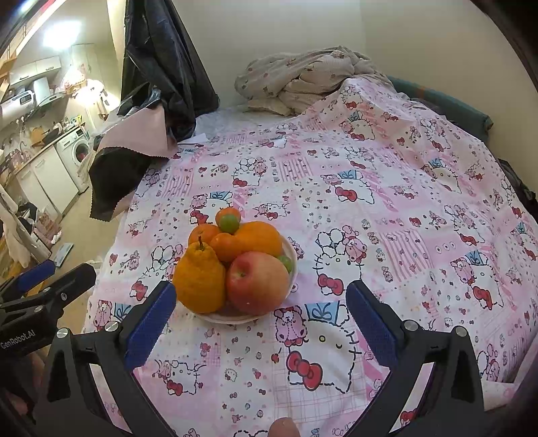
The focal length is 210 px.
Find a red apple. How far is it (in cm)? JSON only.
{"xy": [257, 282], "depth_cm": 22.8}
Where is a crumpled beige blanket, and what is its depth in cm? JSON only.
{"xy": [302, 80], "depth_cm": 78.3}
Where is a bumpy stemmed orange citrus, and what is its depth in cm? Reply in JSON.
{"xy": [199, 279], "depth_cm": 23.8}
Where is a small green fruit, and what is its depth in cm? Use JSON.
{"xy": [229, 222], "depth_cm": 33.1}
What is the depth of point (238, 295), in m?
0.23
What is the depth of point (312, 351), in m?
0.23
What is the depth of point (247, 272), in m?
0.24
